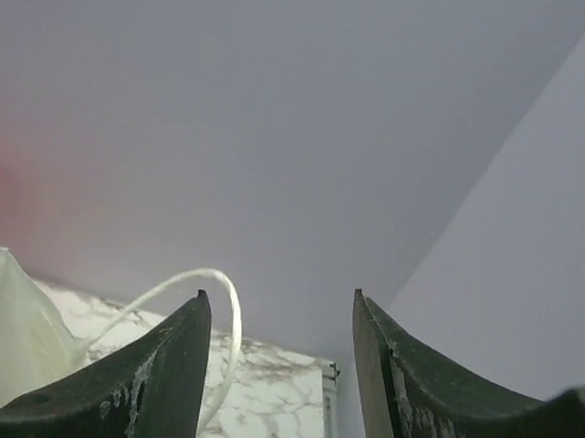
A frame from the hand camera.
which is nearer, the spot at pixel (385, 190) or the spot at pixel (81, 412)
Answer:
The spot at pixel (81, 412) is nearer.
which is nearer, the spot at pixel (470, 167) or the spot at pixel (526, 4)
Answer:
The spot at pixel (526, 4) is nearer.
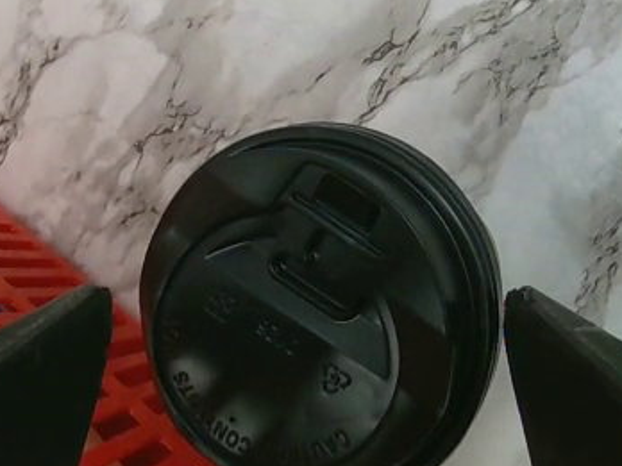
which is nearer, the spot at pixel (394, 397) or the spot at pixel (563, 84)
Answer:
The spot at pixel (394, 397) is nearer.
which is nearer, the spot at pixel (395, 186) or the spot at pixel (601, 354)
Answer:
The spot at pixel (601, 354) is nearer.
